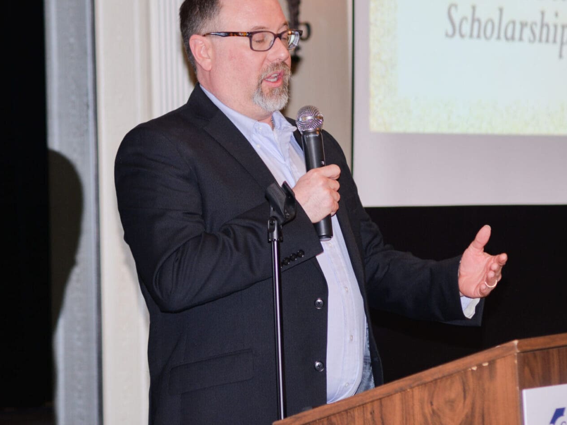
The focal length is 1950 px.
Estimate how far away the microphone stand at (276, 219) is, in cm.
323.9
